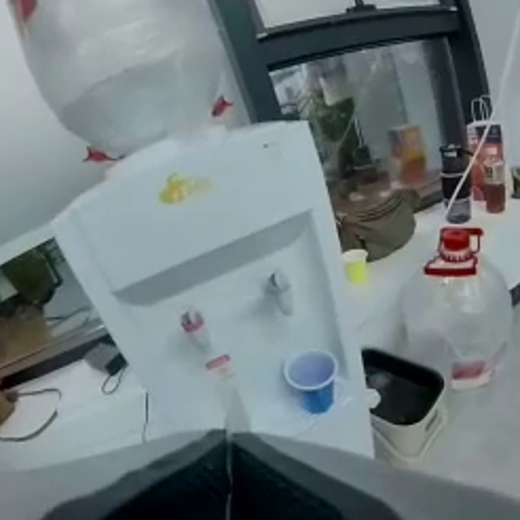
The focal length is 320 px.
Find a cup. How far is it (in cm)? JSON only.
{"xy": [309, 370], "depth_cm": 44.7}
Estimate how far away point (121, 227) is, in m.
0.32
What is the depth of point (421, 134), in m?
1.19
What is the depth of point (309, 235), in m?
0.38
